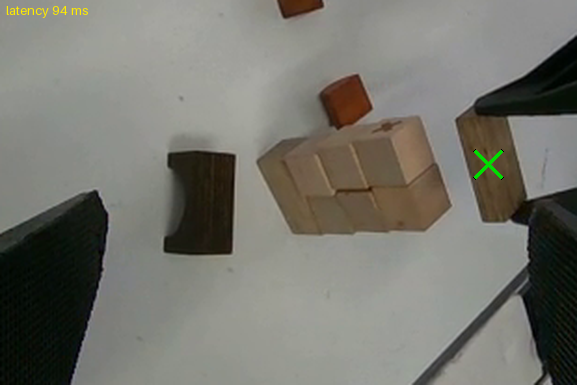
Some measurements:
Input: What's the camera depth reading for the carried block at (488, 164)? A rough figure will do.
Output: 15in
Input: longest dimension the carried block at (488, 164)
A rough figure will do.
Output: 2in
